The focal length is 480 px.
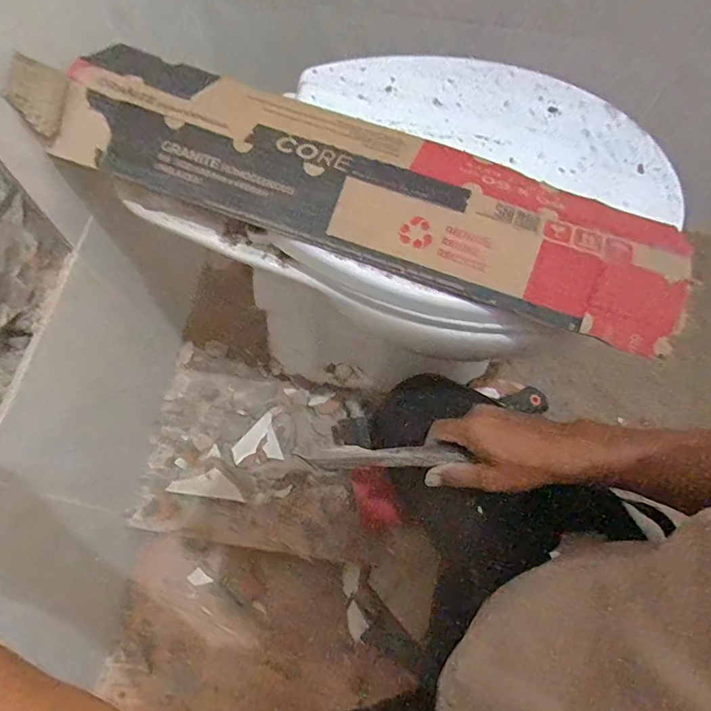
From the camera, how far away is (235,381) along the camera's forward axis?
0.812 metres

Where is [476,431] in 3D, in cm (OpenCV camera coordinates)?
(11.7, 7.4, 46.7)

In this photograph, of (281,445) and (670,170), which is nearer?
(670,170)

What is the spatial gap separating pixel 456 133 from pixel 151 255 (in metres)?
0.516

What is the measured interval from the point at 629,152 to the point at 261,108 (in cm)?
40.2

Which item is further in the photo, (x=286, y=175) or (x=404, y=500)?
(x=404, y=500)

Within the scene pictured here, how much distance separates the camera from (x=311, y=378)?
0.816 metres

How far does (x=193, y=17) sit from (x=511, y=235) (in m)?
0.709

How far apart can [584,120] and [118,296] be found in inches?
27.72

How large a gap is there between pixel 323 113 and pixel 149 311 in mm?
468

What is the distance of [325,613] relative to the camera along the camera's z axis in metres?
0.746

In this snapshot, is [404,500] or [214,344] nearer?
[404,500]

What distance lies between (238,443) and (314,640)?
322 millimetres

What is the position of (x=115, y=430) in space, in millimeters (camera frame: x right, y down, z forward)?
(-398, 124, 786)

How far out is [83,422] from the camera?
29.91 inches

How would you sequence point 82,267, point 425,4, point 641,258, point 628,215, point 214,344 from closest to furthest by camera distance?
point 641,258 → point 628,215 → point 425,4 → point 82,267 → point 214,344

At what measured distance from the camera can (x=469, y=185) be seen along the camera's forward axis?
0.443 meters

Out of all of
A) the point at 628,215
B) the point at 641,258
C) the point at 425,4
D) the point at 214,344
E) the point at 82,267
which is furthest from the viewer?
the point at 214,344

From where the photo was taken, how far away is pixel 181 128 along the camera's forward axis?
0.455 meters

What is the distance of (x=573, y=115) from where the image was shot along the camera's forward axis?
54.3cm

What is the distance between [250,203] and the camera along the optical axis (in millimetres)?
446

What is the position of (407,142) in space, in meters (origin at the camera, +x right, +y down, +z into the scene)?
(0.052, -0.215, 0.485)

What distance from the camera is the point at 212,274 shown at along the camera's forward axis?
0.799m
